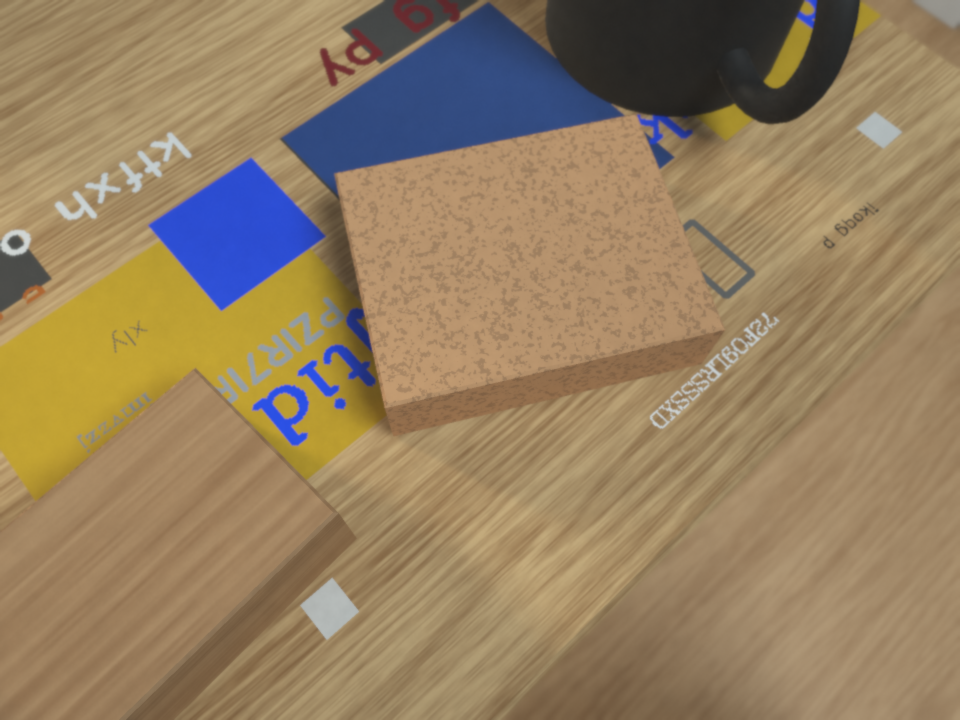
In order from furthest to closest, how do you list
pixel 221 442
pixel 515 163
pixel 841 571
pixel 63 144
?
pixel 841 571 > pixel 63 144 > pixel 515 163 > pixel 221 442

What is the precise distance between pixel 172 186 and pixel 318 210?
4.7cm

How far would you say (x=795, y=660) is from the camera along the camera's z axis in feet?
3.376

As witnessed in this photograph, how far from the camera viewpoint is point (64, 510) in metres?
0.176

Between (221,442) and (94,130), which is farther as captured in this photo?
(94,130)

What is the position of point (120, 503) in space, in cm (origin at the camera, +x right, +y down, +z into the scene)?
(-8.1, 3.2, 17.7)

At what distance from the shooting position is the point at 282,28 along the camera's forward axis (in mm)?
275

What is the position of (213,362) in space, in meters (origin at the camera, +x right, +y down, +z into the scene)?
(-0.076, 0.001, 0.225)

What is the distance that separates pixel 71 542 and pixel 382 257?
3.94 inches

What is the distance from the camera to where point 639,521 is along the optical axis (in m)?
0.209

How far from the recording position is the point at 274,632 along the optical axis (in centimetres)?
19.7

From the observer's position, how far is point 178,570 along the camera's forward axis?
0.171 m

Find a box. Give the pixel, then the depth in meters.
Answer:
(523, 272), 0.210 meters

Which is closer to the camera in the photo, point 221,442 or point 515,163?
point 221,442

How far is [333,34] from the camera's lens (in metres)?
0.274

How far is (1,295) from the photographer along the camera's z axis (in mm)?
233

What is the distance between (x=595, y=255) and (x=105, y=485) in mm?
133

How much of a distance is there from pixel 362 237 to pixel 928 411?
1.184 metres
